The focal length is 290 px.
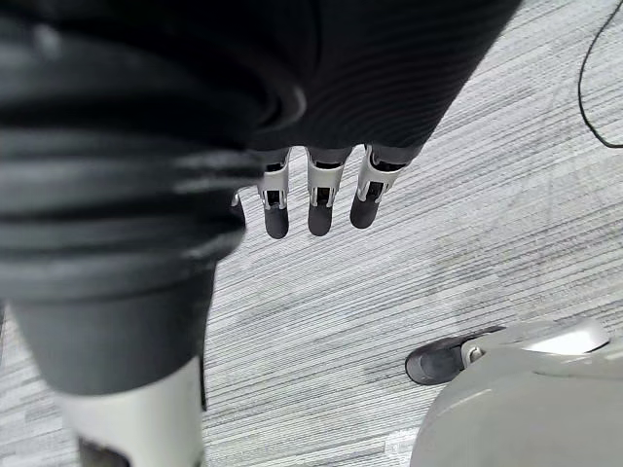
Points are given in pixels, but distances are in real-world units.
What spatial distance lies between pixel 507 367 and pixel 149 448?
223 mm

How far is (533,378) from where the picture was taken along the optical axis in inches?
7.03

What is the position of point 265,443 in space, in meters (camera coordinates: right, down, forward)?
(-0.076, 0.396, 0.585)

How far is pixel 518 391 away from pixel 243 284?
0.565 meters

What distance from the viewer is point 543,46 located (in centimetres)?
53.4

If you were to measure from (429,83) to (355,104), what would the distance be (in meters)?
0.016

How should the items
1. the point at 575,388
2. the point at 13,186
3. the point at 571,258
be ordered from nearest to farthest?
1. the point at 13,186
2. the point at 575,388
3. the point at 571,258

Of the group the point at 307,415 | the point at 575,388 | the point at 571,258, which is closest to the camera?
the point at 575,388

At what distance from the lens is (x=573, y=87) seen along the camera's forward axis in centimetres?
50.9

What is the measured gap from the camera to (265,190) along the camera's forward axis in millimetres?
144

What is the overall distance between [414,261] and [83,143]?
0.562m

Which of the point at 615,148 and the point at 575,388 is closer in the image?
the point at 575,388

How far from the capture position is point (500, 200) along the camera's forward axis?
20.40 inches

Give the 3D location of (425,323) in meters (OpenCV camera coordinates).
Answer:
(0.218, 0.141, 0.524)

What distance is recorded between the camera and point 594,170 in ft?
1.574

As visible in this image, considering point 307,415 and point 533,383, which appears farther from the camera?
point 307,415

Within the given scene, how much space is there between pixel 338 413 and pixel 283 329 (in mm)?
187

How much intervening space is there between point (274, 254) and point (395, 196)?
0.934 feet

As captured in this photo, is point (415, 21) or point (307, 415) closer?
point (415, 21)

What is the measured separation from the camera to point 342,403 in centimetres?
55.0

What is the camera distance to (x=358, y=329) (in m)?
0.566

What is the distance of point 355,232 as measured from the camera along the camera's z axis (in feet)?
1.964

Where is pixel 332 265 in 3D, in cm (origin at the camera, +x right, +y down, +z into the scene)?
(6.0, 4.2, 60.8)
